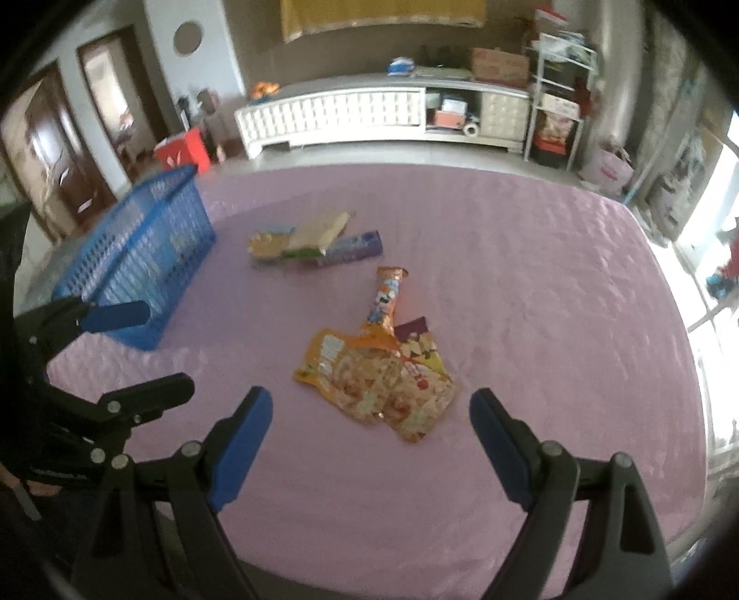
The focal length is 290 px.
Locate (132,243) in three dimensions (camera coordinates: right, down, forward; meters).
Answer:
(-0.234, -0.069, 0.198)

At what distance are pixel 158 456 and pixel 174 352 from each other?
125 millimetres

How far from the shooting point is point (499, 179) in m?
0.399

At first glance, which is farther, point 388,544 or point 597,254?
point 597,254

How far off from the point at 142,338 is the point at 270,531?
23.6cm

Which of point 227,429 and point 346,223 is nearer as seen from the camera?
point 227,429

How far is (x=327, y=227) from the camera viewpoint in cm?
33.2

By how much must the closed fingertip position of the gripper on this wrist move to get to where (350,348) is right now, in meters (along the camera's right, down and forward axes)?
(-0.018, -0.007, 0.111)

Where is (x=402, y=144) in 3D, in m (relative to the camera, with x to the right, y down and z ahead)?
(0.174, -0.931, 1.354)

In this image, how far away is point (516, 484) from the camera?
6.4cm

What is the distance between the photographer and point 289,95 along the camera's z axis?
3.750 feet

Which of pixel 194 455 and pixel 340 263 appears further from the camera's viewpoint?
pixel 340 263

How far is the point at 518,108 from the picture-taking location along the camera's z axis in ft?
3.328

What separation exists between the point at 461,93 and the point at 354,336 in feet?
4.909

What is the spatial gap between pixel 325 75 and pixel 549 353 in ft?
6.130

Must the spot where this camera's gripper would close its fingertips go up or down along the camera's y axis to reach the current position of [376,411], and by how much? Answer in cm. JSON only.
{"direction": "down", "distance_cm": 4.3}

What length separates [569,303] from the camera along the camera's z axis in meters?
0.260

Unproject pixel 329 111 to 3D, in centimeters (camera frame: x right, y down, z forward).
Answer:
(-21.7, -107.1, 121.8)

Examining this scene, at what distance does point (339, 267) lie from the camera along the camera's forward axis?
318 millimetres

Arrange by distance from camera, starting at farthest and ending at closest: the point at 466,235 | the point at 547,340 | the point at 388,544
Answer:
the point at 466,235 → the point at 547,340 → the point at 388,544

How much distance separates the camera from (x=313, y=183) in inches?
16.99

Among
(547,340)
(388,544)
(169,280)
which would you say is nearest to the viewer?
(388,544)

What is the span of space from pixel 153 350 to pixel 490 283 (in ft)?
1.297

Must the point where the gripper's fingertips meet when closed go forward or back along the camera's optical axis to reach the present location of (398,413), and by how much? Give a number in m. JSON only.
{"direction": "forward", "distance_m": 0.085}

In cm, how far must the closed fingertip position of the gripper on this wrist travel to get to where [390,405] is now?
9.8

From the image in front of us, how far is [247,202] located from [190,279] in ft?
0.612

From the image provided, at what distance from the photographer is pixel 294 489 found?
193 millimetres
